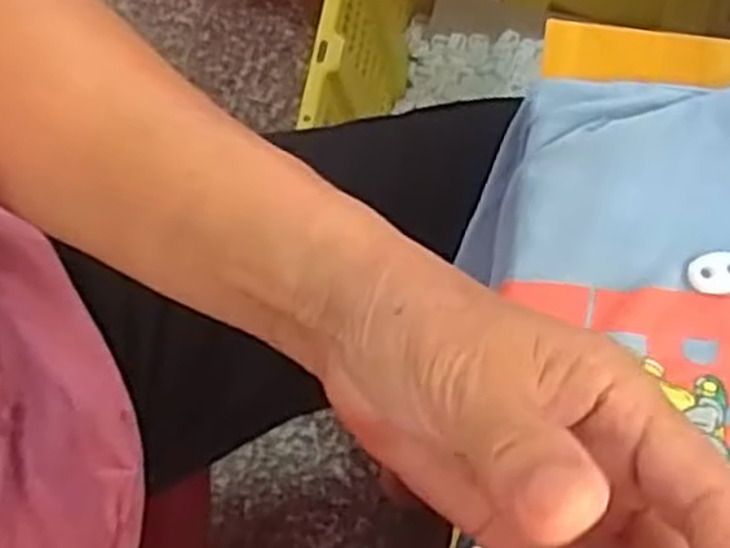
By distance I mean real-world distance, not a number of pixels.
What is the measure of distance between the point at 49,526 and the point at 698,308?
0.273 m

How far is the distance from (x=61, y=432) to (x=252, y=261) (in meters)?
0.156

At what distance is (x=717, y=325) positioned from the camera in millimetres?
340

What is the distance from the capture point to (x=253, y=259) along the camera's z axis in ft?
0.987

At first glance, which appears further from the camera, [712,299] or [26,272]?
[26,272]

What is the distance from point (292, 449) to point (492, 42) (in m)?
0.460

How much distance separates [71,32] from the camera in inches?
12.83

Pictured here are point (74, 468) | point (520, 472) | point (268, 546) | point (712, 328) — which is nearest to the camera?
point (520, 472)

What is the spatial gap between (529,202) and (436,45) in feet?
2.101

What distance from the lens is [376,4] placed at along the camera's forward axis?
2.833 feet

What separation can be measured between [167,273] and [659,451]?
17.5cm

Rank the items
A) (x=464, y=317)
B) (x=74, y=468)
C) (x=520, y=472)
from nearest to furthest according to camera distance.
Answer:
(x=520, y=472) → (x=464, y=317) → (x=74, y=468)

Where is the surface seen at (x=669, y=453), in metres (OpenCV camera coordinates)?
(0.076, 0.045, 0.230)

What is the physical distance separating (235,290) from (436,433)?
0.097 meters

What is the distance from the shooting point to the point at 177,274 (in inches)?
12.72

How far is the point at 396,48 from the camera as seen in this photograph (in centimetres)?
89.2

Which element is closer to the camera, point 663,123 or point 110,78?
point 110,78

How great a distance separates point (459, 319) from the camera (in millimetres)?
255

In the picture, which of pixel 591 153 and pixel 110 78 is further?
pixel 591 153

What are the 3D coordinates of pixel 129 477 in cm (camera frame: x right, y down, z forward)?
(-10.3, 9.0, 43.2)

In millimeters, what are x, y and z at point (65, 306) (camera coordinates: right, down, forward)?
(-137, 15, 449)

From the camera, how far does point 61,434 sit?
40.7 cm

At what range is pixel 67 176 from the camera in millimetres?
327
